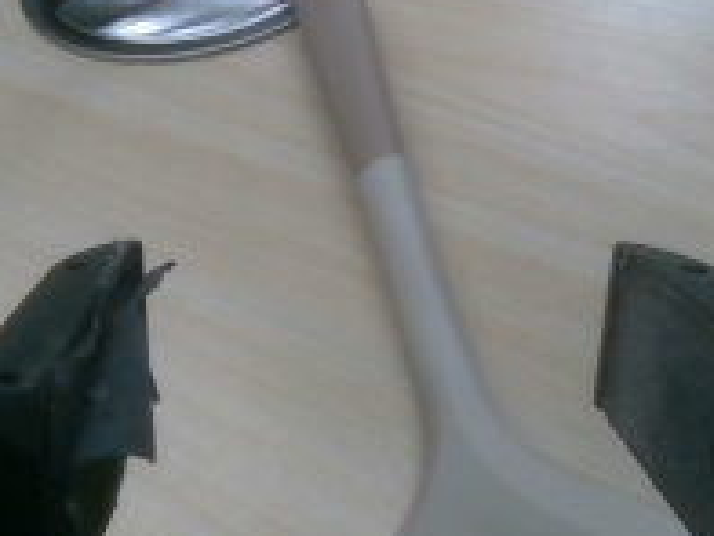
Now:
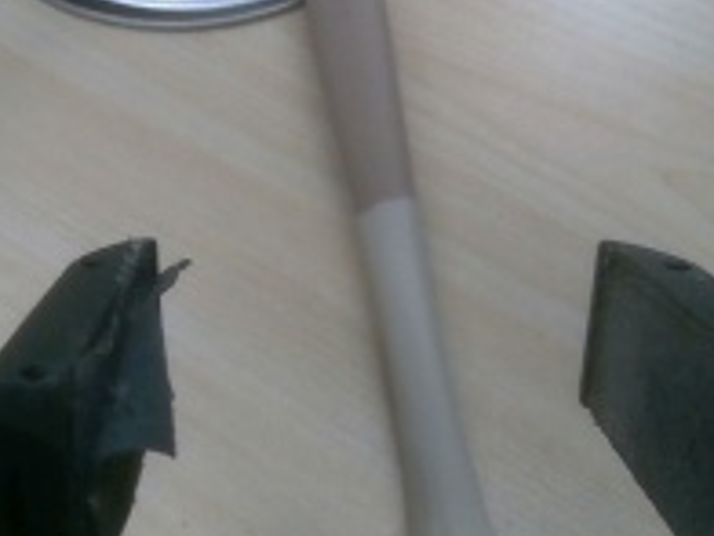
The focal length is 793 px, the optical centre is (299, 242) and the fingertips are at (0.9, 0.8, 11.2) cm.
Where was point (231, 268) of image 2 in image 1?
[248, 239]
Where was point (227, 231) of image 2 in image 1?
[244, 211]
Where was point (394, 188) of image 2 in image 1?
[384, 150]
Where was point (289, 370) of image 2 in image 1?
[305, 315]
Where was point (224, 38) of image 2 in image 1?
[230, 59]
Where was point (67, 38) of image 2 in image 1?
[95, 78]
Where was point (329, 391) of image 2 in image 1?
[343, 328]
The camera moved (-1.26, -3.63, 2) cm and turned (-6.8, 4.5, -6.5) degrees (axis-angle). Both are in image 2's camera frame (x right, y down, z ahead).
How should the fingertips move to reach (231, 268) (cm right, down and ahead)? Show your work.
In image 1: (248, 239)
Lens distortion: small
With the camera's turn undone = (248, 239) rotated by (6.8, -4.5, 6.5) degrees = (190, 135)
Disparity in y = 135 - 268 = -133 px
Pixels from centre = 135 - 242 = -107 px
Depth = (focal length * move down - pixels from centre * move ahead) / disparity = (793 * (-3.63) - (-107) * 2) / (-133) = (-2878.59 - (-214)) / (-133) = -2664.59 / (-133) = 20.0 cm
Right of the camera = (x - centre x) * depth / focal length = (231 - 299) * 20.0 / 793 = -1.7 cm
Down from the camera = (y - centre y) * depth / focal length = (268 - 242) * 20.0 / 793 = 0.7 cm
From the fingertips = (right, down, depth) - fingertips = (-1.7, 0.7, 20.0) - (0.9, 0.8, 11.2) = (-2.6, -0.1, 8.8) cm
Between the fingers? no
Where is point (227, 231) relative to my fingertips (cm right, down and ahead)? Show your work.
In image 1: (244, 211)
Lens distortion: small
With the camera's turn undone = (244, 211) rotated by (6.8, -4.5, 6.5) degrees = (189, 106)
Disparity in y = 106 - 231 = -125 px
Pixels from centre = 106 - 242 = -136 px
Depth = (focal length * move down - pixels from centre * move ahead) / disparity = (793 * (-3.63) - (-136) * 2) / (-125) = (-2878.59 - (-272)) / (-125) = -2606.59 / (-125) = 20.9 cm
Right of the camera = (x - centre x) * depth / focal length = (227 - 299) * 20.9 / 793 = -1.9 cm
Down from the camera = (y - centre y) * depth / focal length = (231 - 242) * 20.9 / 793 = -0.3 cm
From the fingertips = (right, down, depth) - fingertips = (-1.9, -0.3, 20.9) - (0.9, 0.8, 11.2) = (-2.8, -1.1, 9.7) cm
Between the fingers? no
